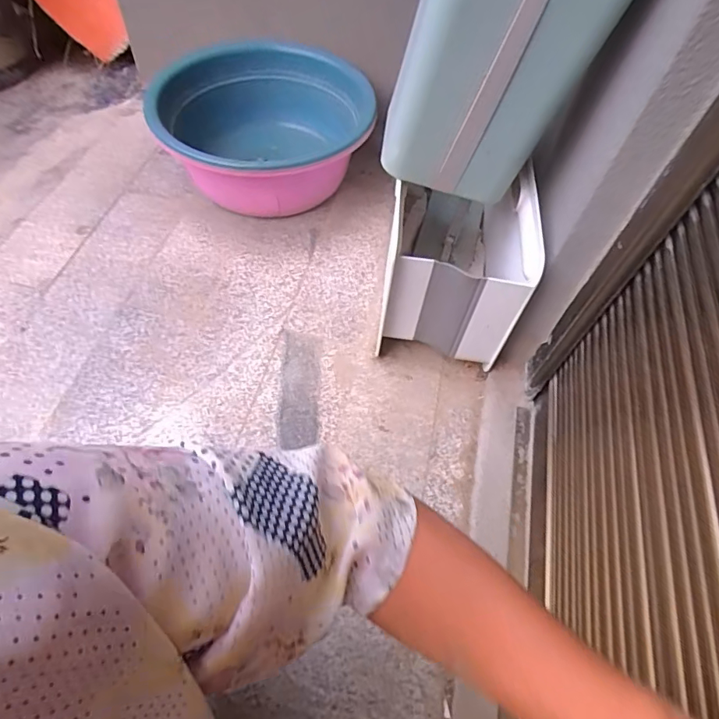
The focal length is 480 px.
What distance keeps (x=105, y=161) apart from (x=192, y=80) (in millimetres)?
280

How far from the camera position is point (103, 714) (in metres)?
0.200

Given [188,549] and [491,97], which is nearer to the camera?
[188,549]

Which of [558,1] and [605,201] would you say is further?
[605,201]

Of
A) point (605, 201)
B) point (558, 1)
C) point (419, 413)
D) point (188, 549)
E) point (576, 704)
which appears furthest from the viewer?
point (419, 413)

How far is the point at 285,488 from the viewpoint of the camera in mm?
280

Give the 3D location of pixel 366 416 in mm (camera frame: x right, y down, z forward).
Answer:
(13, 97, 802)

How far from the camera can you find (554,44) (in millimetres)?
529

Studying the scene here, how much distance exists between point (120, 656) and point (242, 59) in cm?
120.1

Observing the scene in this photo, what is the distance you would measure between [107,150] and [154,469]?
118.0 cm

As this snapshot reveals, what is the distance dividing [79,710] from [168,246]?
90.5 cm

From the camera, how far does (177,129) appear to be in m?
1.073

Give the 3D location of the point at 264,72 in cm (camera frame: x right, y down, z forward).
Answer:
(-22.2, -67.2, 111.2)

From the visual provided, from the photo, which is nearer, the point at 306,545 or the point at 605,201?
the point at 306,545

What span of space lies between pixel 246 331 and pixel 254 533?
67.3cm

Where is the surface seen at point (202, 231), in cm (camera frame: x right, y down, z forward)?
(-32.7, -26.5, 98.8)

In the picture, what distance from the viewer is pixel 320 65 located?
1.088m

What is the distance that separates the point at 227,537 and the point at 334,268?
79.3cm

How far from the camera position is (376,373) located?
2.774 feet

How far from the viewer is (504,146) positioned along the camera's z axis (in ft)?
2.136

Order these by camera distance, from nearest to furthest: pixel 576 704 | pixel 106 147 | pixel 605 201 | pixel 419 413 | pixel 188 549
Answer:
pixel 188 549, pixel 576 704, pixel 605 201, pixel 419 413, pixel 106 147

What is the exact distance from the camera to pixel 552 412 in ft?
2.412

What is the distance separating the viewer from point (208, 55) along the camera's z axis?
102.4 cm
